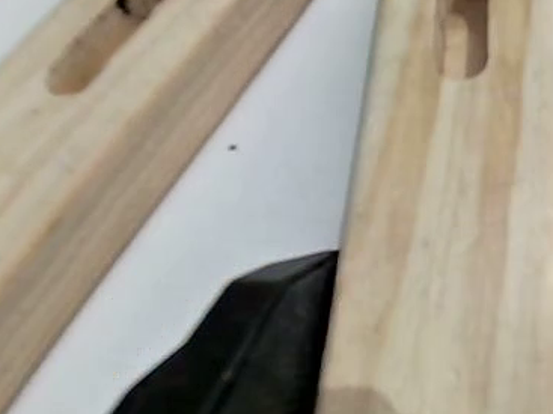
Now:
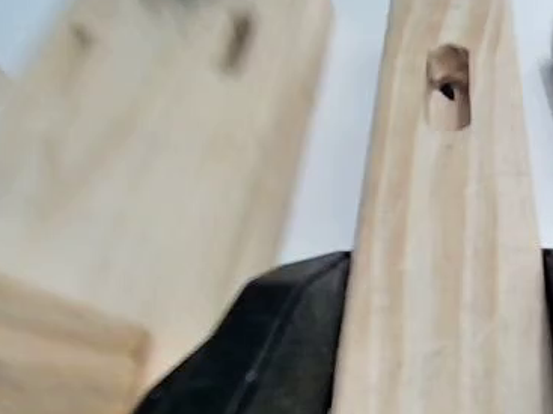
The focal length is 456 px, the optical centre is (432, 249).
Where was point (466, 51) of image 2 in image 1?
moved
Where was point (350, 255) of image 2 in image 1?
on the gripper
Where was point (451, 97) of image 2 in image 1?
moved
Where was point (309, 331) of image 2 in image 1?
on the gripper
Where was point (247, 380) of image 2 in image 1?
on the gripper
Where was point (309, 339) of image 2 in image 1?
on the gripper
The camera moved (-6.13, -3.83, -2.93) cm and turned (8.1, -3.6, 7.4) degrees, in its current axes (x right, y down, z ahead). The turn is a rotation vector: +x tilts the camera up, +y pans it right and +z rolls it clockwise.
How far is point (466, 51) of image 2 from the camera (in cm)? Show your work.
Same point in image 1: it moved, so can't triangulate
Estimated depth ≈ 12.6 cm
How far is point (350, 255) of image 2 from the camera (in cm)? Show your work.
Same point in image 1: it moves with the camera, so can't triangulate
Estimated depth ≈ 9.8 cm
